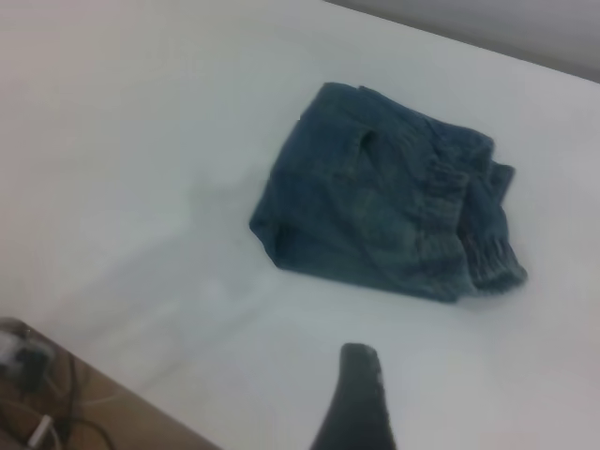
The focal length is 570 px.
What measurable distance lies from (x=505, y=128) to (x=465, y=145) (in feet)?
0.216

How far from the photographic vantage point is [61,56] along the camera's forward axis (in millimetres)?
871

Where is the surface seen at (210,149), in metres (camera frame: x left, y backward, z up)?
(0.111, -0.750, 0.106)

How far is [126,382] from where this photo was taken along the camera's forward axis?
2.074 feet

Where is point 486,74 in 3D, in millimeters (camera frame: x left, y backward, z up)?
(-242, -728, 197)

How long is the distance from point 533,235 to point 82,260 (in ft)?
1.740

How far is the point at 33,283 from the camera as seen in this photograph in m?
0.709

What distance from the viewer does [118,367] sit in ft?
2.104

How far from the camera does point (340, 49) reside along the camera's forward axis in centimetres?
78.5

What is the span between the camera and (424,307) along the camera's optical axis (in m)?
0.611

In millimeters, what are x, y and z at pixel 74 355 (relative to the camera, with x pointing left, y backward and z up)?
(252, -658, -144)

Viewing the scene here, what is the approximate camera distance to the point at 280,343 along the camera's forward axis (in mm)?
620

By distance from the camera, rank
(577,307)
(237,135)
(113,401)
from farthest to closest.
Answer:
(113,401)
(237,135)
(577,307)

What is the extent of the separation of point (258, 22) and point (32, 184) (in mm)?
388

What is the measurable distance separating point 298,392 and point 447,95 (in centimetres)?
41.0

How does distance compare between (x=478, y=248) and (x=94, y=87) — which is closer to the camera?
(x=478, y=248)

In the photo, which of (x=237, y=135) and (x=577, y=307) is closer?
(x=577, y=307)

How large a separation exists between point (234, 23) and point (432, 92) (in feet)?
1.024

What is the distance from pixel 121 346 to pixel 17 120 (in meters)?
0.398

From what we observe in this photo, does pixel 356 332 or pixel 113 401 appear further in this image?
pixel 113 401

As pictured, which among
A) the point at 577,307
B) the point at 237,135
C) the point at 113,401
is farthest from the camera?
the point at 113,401

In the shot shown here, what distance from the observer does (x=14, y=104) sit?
0.846 metres

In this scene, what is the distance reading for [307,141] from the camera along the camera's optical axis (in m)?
0.686
